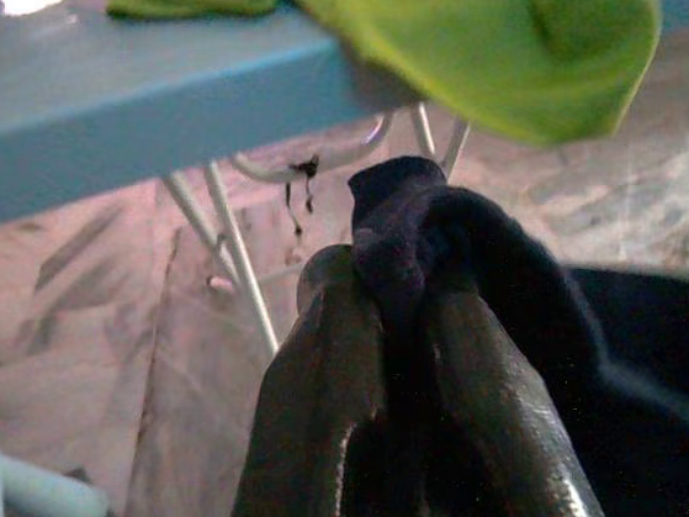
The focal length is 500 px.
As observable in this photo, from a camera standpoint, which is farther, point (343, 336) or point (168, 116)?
point (168, 116)

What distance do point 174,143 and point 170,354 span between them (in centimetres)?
94.0

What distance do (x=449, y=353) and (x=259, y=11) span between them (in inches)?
9.63

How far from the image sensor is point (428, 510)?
0.214 ft

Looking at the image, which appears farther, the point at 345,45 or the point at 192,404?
the point at 192,404

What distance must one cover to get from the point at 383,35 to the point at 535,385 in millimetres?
193

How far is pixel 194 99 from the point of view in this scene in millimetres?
216

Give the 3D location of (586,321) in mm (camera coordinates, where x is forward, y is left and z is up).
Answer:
(87, -43, -11)

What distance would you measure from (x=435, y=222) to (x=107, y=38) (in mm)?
274

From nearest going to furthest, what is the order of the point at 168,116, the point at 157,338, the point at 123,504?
the point at 168,116 → the point at 123,504 → the point at 157,338

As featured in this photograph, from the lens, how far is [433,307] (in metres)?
0.070

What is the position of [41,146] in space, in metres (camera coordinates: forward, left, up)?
(0.209, 0.127, 0.047)

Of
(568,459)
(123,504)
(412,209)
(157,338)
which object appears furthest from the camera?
(157,338)

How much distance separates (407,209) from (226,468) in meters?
0.928

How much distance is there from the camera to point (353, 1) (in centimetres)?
23.1

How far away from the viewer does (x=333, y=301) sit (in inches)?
2.75

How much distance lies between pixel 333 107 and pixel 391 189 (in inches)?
6.00

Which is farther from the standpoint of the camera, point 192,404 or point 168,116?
point 192,404

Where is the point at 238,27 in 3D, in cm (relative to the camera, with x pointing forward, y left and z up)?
(25.6, 5.5, 11.9)

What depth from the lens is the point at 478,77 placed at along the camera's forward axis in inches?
8.58

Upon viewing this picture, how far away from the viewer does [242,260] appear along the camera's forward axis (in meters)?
0.801

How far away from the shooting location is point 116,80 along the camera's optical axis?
8.99 inches

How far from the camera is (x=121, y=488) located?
2.946 ft
